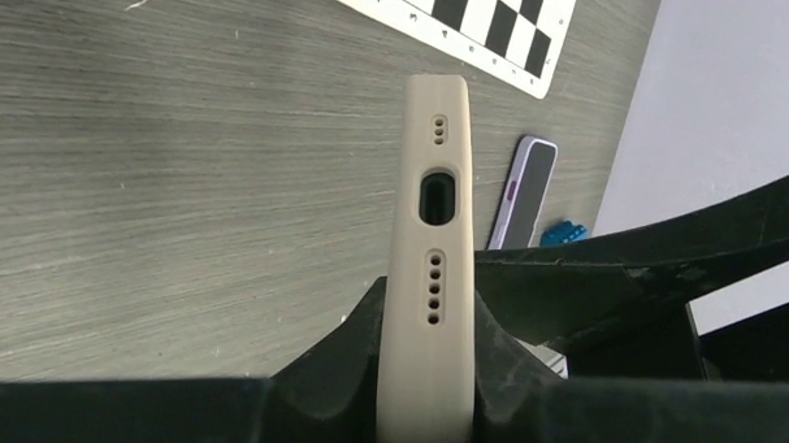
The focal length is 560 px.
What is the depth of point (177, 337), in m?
0.29
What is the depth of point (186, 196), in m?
0.27
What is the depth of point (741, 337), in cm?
17.8
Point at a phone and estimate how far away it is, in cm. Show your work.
Pixel: (426, 335)
Opposite edges: (385, 301), (473, 301)
Apparent span = 473 - 385 = 88 px
Physical span ≈ 1.4 cm
Depth = focal length * physical span / apparent span = 560 * 1.4 / 88 = 8.9 cm
